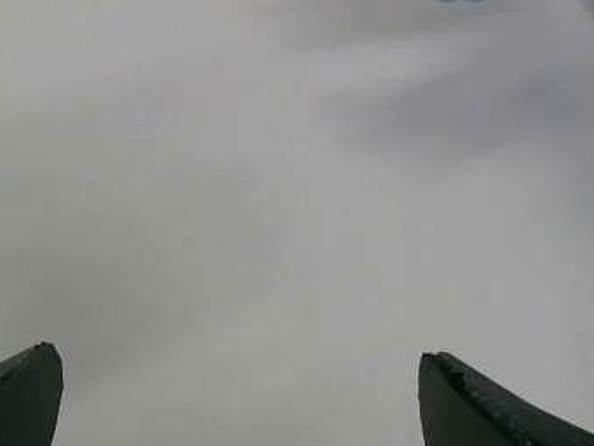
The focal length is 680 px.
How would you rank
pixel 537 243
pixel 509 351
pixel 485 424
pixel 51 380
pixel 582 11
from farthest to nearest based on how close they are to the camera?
pixel 582 11
pixel 537 243
pixel 509 351
pixel 51 380
pixel 485 424

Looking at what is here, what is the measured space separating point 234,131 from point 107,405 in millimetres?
223

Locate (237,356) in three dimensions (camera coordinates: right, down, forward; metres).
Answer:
(-0.040, 0.090, 0.453)

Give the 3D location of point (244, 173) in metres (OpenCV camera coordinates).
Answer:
(-0.039, -0.036, 0.508)

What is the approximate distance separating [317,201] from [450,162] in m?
0.146

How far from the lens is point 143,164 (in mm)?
473

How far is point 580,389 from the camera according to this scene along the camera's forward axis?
0.583 meters

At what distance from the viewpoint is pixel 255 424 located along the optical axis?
441 mm

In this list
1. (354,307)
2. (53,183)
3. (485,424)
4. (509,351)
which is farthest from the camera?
(509,351)

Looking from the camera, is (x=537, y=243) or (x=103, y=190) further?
(x=537, y=243)

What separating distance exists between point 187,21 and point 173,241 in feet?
0.593

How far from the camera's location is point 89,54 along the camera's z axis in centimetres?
48.5

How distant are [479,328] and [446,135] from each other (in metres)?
0.175

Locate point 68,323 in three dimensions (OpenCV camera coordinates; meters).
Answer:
(-0.141, 0.062, 0.411)

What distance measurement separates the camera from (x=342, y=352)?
1.608 feet

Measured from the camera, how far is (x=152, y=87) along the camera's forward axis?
0.498 metres

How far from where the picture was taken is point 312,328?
1.595 feet

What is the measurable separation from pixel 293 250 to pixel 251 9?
206mm

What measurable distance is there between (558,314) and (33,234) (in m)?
0.440

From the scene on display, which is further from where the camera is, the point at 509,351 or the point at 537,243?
the point at 537,243

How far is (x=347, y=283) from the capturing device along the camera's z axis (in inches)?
20.25

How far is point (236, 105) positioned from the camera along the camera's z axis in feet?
1.728

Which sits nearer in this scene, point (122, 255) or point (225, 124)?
point (122, 255)
